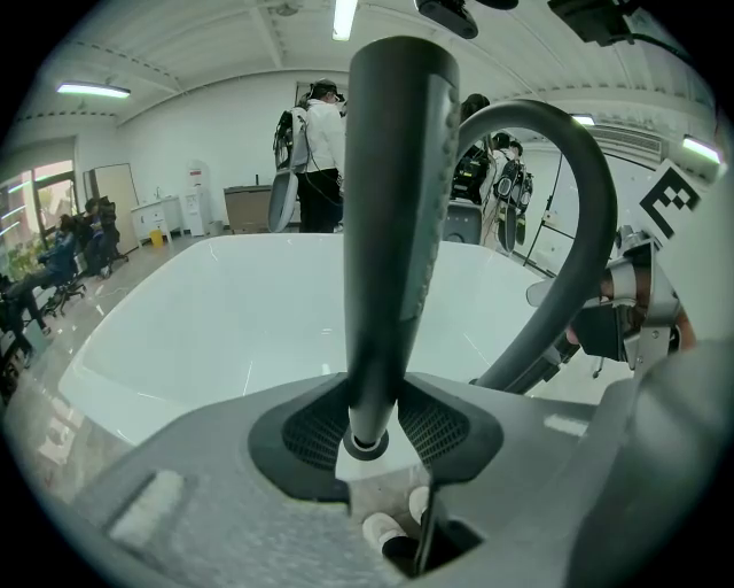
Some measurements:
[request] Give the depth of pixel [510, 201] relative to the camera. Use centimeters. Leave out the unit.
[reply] 120.8
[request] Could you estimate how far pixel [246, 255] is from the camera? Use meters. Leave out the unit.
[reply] 0.603
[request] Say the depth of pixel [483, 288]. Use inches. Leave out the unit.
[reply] 33.4
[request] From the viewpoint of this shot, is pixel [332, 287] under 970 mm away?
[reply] Yes
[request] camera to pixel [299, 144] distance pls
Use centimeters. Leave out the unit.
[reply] 82.1
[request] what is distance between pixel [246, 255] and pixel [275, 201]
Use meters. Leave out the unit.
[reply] 0.675
